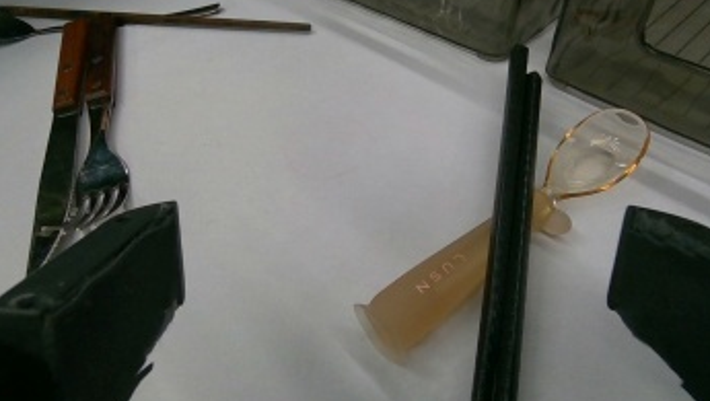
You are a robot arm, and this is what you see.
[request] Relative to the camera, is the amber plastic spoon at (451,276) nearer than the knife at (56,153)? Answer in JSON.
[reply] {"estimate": true}
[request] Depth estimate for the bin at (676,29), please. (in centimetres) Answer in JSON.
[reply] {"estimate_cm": 18.7}
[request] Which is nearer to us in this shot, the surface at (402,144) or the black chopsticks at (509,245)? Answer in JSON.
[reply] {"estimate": "black chopsticks at (509,245)"}
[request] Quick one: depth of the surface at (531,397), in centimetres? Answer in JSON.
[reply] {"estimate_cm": 12.8}
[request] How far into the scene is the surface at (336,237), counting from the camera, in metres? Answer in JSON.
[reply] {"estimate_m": 0.168}
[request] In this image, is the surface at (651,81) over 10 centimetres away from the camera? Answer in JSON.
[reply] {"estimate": true}
